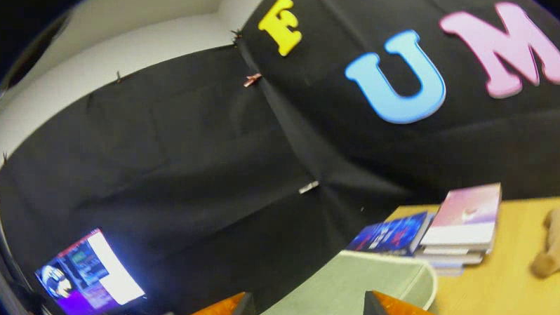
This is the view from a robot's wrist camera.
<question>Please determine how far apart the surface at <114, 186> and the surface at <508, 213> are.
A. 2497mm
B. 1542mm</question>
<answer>B</answer>
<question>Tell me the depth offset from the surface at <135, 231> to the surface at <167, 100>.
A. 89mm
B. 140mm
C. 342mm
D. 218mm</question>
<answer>C</answer>
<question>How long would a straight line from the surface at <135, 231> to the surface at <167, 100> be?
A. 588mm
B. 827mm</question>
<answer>B</answer>
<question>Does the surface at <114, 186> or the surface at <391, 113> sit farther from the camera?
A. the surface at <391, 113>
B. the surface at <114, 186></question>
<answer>B</answer>
